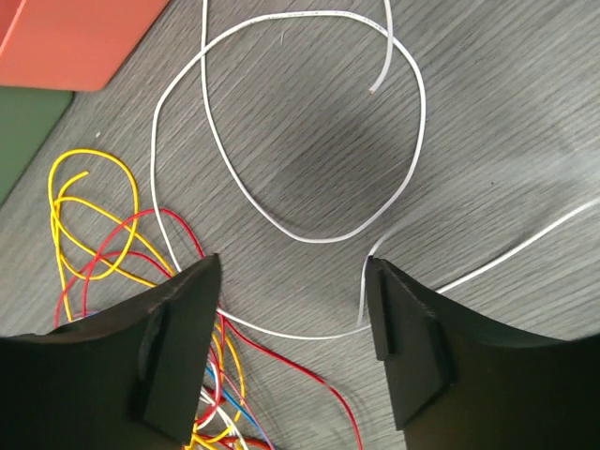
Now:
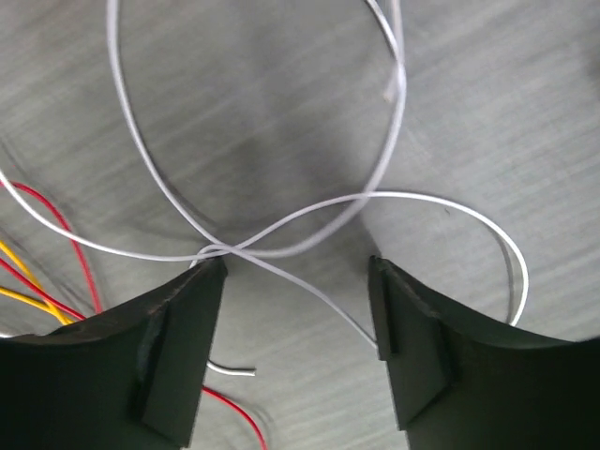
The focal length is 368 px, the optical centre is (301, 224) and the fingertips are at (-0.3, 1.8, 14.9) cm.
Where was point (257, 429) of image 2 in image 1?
[349, 412]
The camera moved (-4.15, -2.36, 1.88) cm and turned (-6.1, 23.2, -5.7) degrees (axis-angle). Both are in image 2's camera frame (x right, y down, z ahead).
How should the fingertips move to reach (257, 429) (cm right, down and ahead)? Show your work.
Same point in image 1: (349, 412)
Lens distortion: small
Without the rotation = (349, 412) rotated by (6.1, -23.2, 5.7) degrees = (181, 367)
Parallax in x = 181 − 257 = -76 px
Pixels from centre = 181 − 301 = -120 px
Depth = (focal length × move right − pixels from centre × move ahead) ÷ parallax = (368 × (-4.15) − (-120) × 1.88) ÷ (-76) = (-1527.2 − (-225.6)) ÷ (-76) = -1301.6 ÷ (-76) = 17.1 cm
Right of the camera = (x − centre x) × depth ÷ focal length = (257 − 301) × 17.1 ÷ 368 = -2.0 cm
Down from the camera = (y − centre y) × depth ÷ focal length = (429 − 224) × 17.1 ÷ 368 = 9.5 cm
Offset = (right, down, depth) − fingertips = (-2.0, 9.5, 17.1) − (-0.3, 1.8, 14.9) = (-1.7, 7.7, 2.2) cm
Would closing now pinch that exact spot? no
